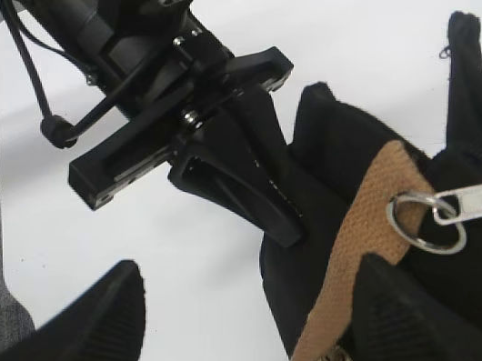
What left-right shift would put the TCP in line with the zipper seen at column 460, row 214?
A) 6.2 centimeters right B) 6.2 centimeters left
Answer:
A
Compute the up-down displacement of the zipper seen at column 460, row 214 from the gripper's pointing axis in the gripper's frame.
Answer:
1.6 centimeters up
How far into the scene is the zipper seen at column 460, row 214, counting from the camera?
A) 23.8 centimeters B) 4.0 centimeters C) 7.2 centimeters D) 13.1 centimeters
Answer:
D
